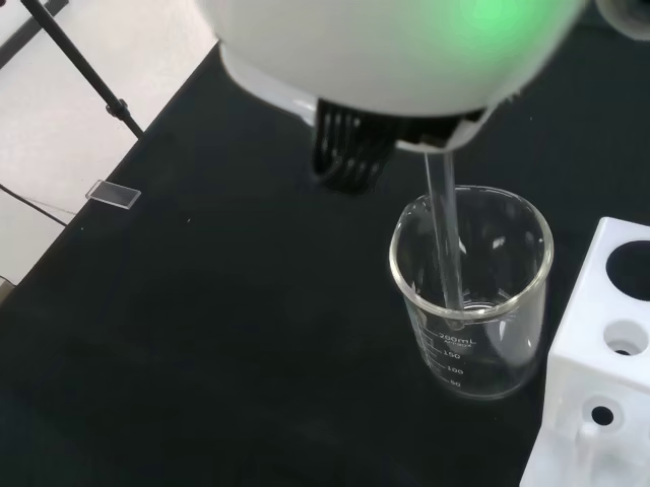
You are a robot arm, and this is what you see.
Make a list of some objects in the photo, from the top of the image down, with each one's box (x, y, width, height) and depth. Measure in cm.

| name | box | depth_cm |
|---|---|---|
| black tripod | [20, 0, 123, 138] | 109.4 |
| clear glass beaker | [389, 187, 165, 213] | 27.4 |

